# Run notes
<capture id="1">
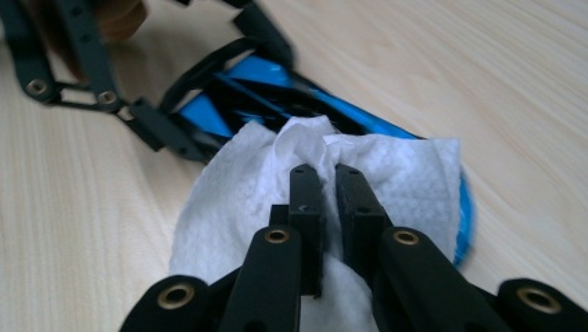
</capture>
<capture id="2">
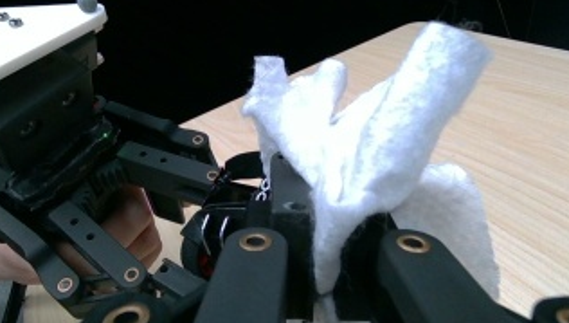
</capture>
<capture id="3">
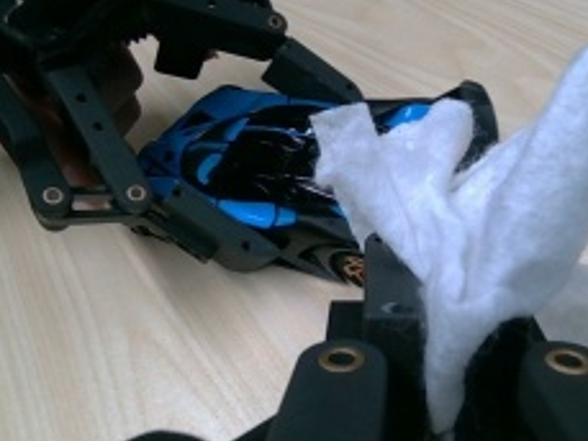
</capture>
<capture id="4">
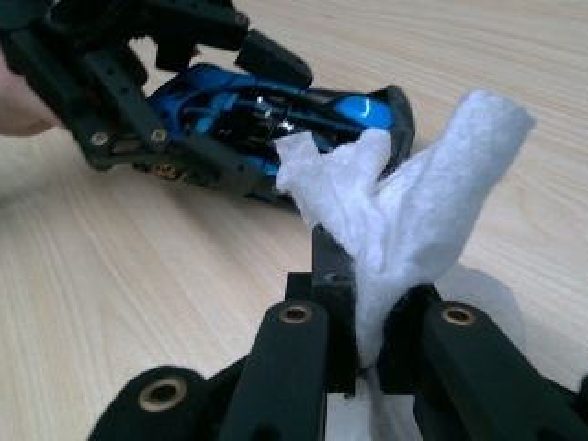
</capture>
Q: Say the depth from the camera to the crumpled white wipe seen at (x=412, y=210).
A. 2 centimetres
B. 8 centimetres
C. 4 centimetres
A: B
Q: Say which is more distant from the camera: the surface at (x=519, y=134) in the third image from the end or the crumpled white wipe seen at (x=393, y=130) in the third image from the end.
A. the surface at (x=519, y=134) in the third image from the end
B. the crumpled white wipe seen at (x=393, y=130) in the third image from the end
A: A
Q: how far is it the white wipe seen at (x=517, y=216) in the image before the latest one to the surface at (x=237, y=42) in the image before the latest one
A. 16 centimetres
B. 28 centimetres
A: A
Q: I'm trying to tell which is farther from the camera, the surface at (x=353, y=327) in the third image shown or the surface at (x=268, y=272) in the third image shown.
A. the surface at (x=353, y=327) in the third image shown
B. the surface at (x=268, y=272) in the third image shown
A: B
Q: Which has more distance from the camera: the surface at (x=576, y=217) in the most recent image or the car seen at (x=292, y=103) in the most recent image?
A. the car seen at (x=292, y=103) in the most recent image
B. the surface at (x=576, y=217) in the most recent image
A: A
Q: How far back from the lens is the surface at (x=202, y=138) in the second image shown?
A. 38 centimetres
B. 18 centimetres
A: B
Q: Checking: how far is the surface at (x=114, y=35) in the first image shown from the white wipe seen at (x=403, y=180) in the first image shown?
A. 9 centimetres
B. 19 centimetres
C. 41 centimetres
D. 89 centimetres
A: B
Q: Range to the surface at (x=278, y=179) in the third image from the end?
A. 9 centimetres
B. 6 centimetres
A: A
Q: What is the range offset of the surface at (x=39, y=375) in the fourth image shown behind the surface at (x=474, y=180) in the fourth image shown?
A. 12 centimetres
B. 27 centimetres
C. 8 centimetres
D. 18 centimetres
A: A
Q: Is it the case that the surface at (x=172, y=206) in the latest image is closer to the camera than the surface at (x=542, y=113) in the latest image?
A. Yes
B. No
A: B
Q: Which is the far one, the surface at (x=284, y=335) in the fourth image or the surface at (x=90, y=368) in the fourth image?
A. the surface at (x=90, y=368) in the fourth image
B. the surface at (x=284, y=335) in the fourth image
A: A
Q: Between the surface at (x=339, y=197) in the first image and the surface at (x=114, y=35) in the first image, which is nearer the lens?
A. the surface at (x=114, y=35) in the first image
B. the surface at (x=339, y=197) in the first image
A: B
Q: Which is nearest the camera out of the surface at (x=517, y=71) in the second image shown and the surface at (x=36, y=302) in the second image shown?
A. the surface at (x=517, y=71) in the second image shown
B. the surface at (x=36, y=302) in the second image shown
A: B
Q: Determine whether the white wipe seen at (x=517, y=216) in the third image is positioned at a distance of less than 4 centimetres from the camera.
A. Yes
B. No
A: B
